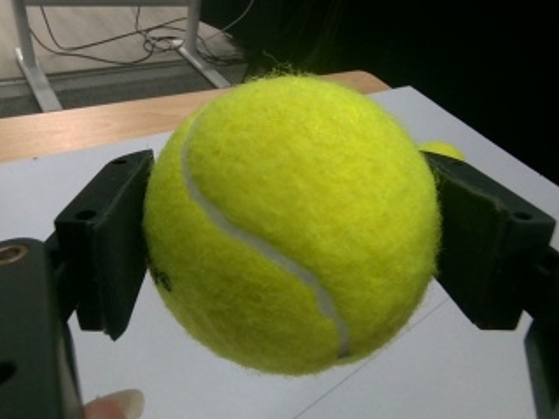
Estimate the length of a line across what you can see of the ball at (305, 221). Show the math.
Real span: about 5.3 cm
Opposite edges: (149, 248), (437, 200)
Apparent span = sqrt((437 - 149)^2 + (248 - 200)^2) = 292 px
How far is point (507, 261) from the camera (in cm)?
7.4
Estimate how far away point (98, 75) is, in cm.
177.7
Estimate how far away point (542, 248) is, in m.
0.073
